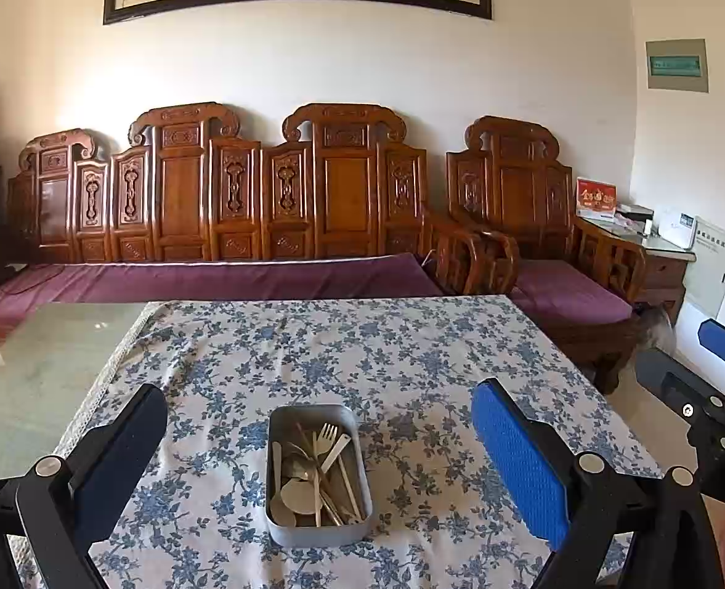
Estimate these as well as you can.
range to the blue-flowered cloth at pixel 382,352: 0.781 m
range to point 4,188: 1.276 m
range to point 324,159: 1.509 m
